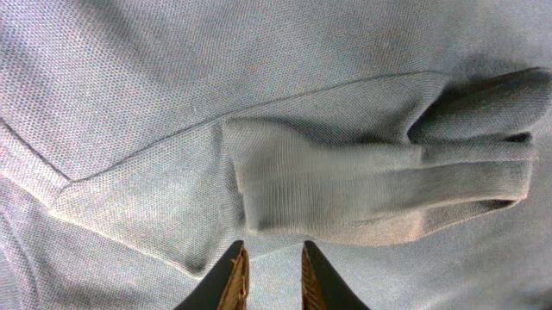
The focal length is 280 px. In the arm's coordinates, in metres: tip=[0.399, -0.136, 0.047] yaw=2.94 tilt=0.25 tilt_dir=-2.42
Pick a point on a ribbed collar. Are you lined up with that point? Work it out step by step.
Ribbed collar: pixel (362, 184)
Going straight down, the gripper lands at: (262, 209)
Gap right in the picture ≈ 0.049 m
Gap up in the picture ≈ 0.009 m
Picture right, in the arm's axes = (cos(yaw), sin(yaw)) = (cos(2.94), sin(2.94)) = (-0.980, 0.200)
Picture up, in the arm's axes = (-sin(yaw), cos(yaw)) = (-0.200, -0.980)
Move = gap right × picture right + gap up × picture up = 0.049 × (-0.980, 0.200) + 0.009 × (-0.200, -0.980) = (-0.050, 0.001) m
Goal = tip + move = (0.399, -0.136) + (-0.050, 0.001) = (0.349, -0.135) m
Distance to move = √((-0.050)² + 0.001²) = 0.050 m
Lined up (within 0.02 m)? 0.050 ≥ 0.02, so no
